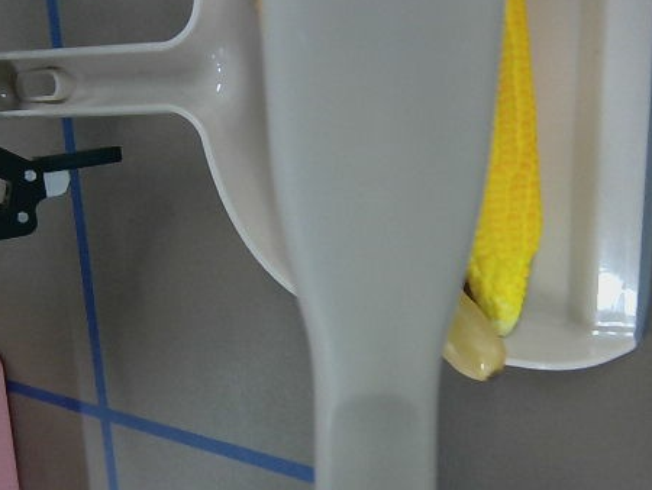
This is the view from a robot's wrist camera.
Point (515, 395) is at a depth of 305mm.
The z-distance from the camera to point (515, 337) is 282mm.
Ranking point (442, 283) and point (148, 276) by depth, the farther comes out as point (148, 276).
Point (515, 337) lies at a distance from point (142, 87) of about 197mm.
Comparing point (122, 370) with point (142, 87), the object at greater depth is point (122, 370).
